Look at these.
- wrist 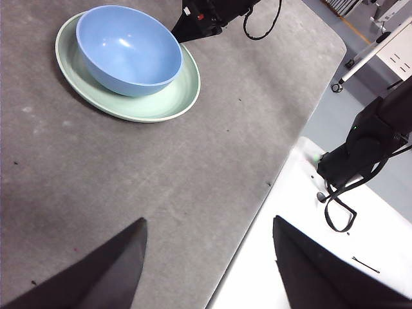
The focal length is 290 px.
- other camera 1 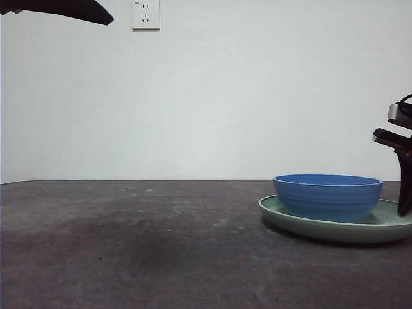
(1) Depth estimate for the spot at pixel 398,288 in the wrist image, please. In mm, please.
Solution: Close to 479mm.
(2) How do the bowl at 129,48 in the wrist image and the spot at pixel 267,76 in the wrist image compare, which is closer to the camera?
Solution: That's the bowl at 129,48 in the wrist image.
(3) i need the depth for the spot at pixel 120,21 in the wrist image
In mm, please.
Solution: I'd estimate 423mm.
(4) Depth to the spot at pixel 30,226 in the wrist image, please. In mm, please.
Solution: I'd say 285mm.
